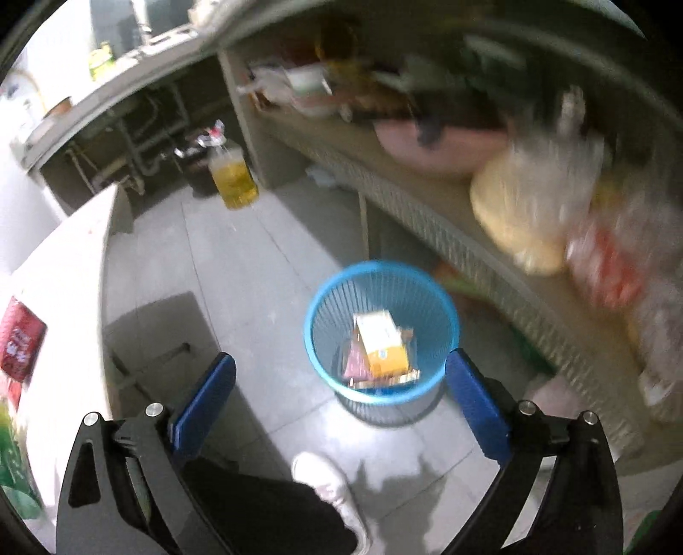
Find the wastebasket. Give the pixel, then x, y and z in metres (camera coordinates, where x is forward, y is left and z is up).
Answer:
(325, 308), at (0.474, 0.025, -0.048)

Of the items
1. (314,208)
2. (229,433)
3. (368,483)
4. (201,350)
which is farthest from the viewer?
(314,208)

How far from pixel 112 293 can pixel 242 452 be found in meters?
0.939

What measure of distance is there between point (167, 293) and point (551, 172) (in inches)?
42.15

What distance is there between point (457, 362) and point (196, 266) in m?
0.961

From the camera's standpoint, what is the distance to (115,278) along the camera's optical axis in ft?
2.983

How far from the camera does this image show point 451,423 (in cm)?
47.8

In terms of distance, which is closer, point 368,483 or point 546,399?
point 546,399

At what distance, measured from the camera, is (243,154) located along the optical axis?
0.909 meters

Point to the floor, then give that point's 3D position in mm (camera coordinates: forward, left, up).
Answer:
(239, 273), at (812, 322, 25)

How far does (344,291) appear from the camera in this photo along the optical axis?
498mm

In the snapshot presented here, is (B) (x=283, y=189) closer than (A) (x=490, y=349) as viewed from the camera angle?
No

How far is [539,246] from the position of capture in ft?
0.798

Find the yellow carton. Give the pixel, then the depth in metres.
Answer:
(382, 344), 0.485 metres

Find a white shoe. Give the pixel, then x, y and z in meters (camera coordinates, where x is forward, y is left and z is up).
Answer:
(329,487), at (0.384, 0.018, -0.389)

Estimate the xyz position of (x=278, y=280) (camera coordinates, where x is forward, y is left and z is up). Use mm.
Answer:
(775, 182, 4)

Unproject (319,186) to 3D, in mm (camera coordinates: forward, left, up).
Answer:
(1036, 78, 392)

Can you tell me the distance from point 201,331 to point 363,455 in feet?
1.833

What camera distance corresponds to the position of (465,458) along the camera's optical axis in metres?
0.424

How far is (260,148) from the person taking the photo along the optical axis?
2.996 ft

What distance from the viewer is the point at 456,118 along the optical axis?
0.978 ft
